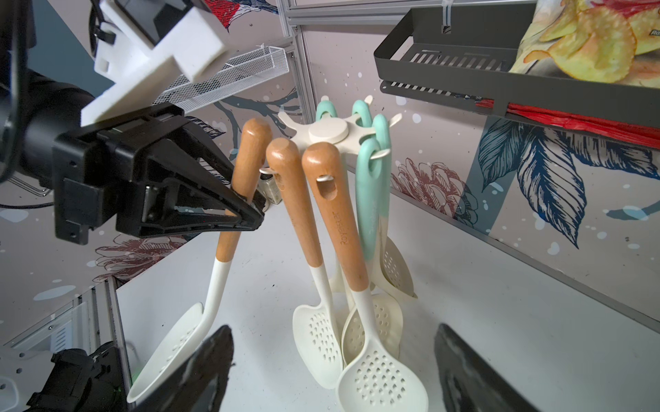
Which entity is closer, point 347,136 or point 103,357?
point 347,136

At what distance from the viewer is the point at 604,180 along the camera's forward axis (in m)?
0.385

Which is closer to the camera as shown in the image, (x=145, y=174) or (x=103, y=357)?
(x=145, y=174)

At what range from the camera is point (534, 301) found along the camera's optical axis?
1.434 ft

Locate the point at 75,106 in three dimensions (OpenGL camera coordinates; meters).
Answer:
(-0.153, 0.054, -0.138)

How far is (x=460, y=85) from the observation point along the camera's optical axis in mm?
301

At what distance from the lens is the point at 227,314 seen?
50.9 cm

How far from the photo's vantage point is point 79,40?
44.2cm

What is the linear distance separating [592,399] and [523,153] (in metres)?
0.376

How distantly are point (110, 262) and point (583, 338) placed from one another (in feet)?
3.424

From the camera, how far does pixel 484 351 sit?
0.396 m

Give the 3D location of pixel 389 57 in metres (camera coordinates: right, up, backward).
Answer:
(0.100, 0.235, -0.399)

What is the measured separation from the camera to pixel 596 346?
37.9cm

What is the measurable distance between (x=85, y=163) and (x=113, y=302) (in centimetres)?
66.5

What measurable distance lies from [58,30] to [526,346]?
3.217 ft

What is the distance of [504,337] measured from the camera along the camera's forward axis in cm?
40.6

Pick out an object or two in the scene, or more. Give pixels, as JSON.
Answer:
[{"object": "rack", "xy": [327, 132]}]
